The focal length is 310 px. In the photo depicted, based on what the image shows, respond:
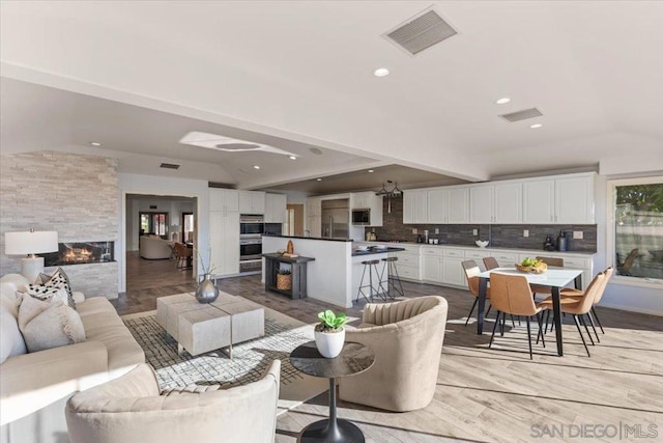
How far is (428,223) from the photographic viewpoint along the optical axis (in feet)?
25.6

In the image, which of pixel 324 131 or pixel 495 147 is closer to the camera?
pixel 324 131

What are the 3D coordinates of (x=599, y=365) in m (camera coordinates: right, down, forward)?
(2.67, 1.43, 3.11)

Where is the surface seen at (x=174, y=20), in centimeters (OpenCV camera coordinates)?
(-106, -135, 210)

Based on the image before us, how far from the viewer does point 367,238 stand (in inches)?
368

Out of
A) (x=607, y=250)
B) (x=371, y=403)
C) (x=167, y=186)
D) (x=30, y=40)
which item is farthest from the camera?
(x=167, y=186)

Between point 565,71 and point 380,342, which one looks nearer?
point 380,342

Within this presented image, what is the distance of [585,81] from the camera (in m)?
2.95

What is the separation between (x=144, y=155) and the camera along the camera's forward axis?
624 cm

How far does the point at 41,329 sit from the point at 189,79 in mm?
2085

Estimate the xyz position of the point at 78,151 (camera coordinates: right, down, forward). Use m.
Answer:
(-4.50, -1.23, 5.55)

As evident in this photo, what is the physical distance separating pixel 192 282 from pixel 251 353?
4.66 metres

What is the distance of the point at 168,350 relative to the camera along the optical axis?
349 centimetres

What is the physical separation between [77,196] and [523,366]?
713 centimetres

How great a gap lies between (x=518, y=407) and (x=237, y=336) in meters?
2.73

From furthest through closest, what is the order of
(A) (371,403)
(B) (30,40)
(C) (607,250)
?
(C) (607,250)
(A) (371,403)
(B) (30,40)

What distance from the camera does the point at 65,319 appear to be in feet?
7.47

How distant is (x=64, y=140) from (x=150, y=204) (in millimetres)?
10022

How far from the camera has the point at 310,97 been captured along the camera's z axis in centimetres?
328

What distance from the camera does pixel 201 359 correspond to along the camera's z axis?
10.7 feet

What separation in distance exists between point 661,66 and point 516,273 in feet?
8.42

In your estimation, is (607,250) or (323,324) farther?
(607,250)

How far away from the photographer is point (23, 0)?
5.74 ft
